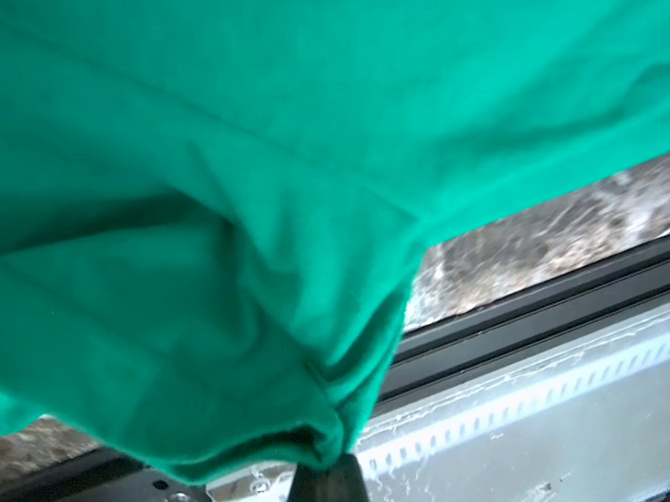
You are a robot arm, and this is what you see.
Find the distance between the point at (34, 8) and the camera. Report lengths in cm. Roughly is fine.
8 centimetres

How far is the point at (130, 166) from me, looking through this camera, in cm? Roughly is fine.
10 centimetres

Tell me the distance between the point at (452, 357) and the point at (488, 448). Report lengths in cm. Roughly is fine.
13 centimetres

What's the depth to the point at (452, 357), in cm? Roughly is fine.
22 centimetres

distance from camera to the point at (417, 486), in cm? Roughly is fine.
30 centimetres

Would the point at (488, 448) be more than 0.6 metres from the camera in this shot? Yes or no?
no

